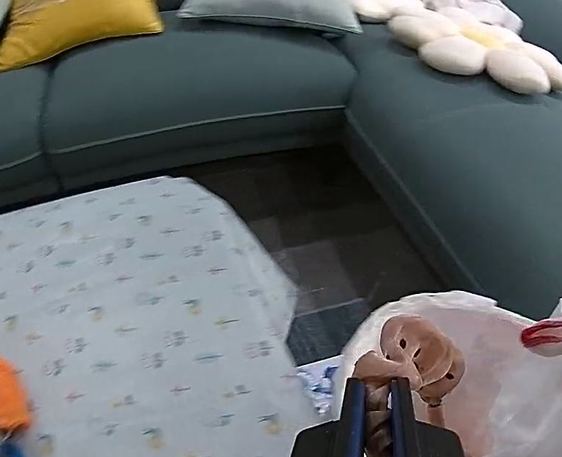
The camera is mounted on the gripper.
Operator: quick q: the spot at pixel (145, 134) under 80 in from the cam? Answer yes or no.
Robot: Yes.
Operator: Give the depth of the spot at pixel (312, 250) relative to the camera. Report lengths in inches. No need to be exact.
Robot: About 44 in from the camera.
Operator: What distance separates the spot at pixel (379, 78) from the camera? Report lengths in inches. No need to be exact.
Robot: 38 in from the camera.
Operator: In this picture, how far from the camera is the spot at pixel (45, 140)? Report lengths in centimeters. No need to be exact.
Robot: The depth is 82 cm.
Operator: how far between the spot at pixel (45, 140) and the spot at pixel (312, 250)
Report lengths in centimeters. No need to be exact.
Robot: Estimated: 68 cm.
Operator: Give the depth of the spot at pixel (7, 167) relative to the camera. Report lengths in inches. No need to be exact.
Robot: Estimated at 31 in.
